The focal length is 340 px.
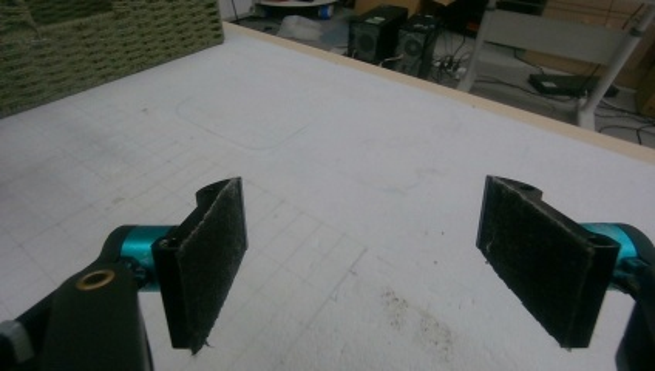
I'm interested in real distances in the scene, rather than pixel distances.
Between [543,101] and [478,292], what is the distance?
2027 millimetres

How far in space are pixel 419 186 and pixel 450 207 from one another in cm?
3.3

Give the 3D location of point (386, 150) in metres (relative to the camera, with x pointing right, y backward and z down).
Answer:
(0.059, -0.333, -0.034)

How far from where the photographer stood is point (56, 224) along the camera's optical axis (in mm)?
246

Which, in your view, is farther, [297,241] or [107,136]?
[107,136]

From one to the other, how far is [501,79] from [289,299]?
7.371 feet

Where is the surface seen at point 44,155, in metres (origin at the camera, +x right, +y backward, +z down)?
(-0.260, -0.306, -0.027)

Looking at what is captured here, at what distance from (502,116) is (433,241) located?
0.222m

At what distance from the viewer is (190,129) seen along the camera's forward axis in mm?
347

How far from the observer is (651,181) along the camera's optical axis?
31.2 cm

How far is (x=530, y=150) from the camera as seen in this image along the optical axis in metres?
0.342

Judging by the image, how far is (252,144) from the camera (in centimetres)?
33.1

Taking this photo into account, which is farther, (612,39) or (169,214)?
(612,39)

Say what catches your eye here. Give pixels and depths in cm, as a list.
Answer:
- basket (101, 39): 39.2 cm

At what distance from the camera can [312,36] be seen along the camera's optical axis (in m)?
2.488

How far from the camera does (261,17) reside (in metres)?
2.744

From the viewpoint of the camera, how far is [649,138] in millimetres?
1609

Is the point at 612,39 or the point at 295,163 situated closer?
the point at 295,163
